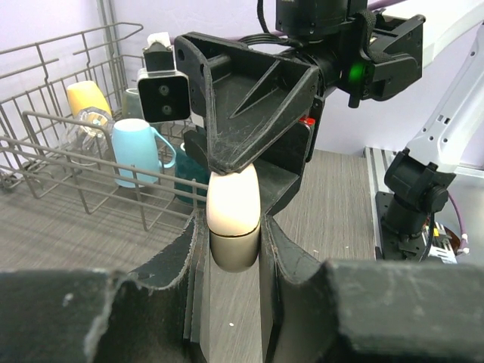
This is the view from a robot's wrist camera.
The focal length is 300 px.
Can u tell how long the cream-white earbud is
~42 mm
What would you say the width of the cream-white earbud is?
~21 mm
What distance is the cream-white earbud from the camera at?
~120 mm
